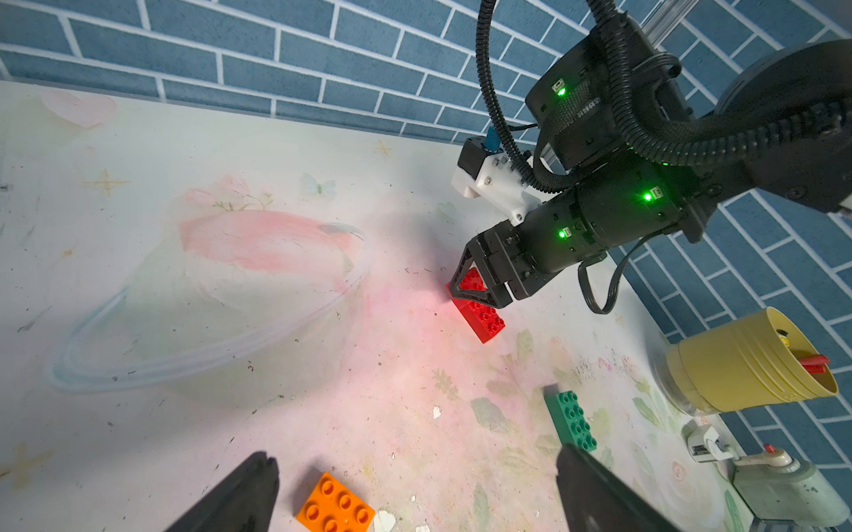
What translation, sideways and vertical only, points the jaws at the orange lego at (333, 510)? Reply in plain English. To point right at the orange lego at (333, 510), I need to shift 0.059 meters to the left and 0.143 meters down.
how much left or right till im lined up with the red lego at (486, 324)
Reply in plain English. Relative to the jaws, the side-to-side position of the red lego at (486, 324) is 0.084 meters to the right.
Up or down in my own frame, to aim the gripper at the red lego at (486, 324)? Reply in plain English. In gripper coordinates, the vertical direction toward the red lego at (486, 324) is down.
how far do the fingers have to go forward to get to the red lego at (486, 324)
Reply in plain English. The along-axis distance from the fingertips to the red lego at (486, 324) works out to 0.236 meters.
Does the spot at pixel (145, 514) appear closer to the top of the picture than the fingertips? No.
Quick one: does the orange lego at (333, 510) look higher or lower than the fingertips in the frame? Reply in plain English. The orange lego at (333, 510) is lower in the frame.
